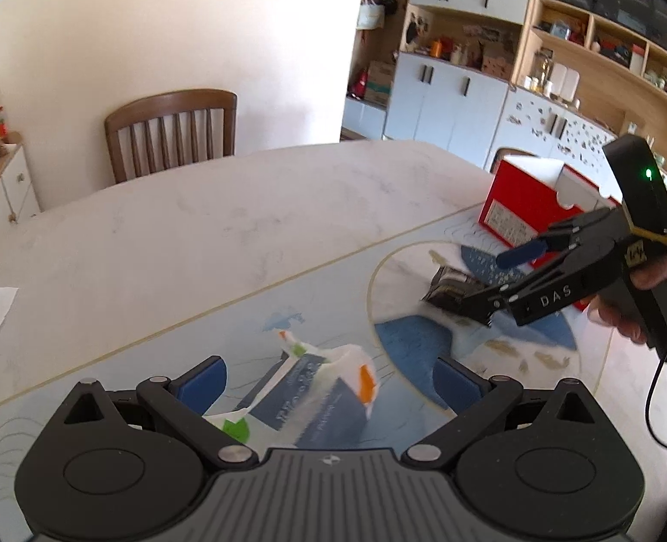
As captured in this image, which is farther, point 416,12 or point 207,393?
point 416,12

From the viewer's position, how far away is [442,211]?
457mm

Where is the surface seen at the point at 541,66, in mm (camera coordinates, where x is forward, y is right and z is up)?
(1588, 1469, 1459)

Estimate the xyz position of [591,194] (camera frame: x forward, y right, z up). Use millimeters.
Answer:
(468, 502, 153)

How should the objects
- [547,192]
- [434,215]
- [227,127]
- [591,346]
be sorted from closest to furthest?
[591,346], [547,192], [434,215], [227,127]

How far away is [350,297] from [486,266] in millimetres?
188

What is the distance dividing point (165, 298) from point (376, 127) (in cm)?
285.8

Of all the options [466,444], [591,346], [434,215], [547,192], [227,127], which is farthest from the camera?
[227,127]

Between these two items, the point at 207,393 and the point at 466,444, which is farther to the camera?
the point at 207,393

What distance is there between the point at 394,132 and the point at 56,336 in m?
2.807

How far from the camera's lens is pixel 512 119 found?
1752mm

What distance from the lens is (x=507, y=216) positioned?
0.399m

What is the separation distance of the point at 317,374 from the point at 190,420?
3.96 inches

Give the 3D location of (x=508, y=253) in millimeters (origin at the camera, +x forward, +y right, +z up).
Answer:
(285, 172, 18)

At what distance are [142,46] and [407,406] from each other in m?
1.120

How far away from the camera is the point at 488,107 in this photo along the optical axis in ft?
6.065

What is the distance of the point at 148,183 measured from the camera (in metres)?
0.410

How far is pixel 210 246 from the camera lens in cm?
32.2

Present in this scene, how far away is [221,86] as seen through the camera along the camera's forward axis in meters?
0.953

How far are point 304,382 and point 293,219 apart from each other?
0.253 meters

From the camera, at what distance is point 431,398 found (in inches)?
8.78

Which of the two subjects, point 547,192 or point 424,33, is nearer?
point 547,192

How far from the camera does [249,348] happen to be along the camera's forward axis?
0.237m
